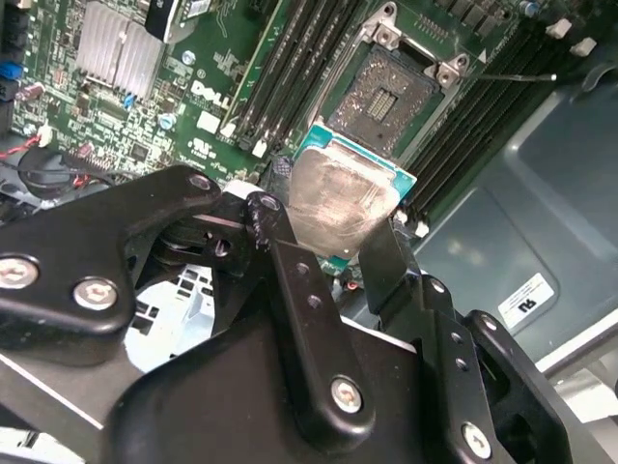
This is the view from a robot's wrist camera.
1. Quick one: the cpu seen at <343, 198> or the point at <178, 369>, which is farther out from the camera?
the cpu seen at <343, 198>
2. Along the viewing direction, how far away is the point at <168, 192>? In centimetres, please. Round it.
9 centimetres
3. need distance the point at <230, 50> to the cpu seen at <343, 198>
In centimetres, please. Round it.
15 centimetres
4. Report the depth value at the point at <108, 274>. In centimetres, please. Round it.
6 centimetres
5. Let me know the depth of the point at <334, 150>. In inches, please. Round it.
5 inches
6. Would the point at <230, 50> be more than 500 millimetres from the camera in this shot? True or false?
false
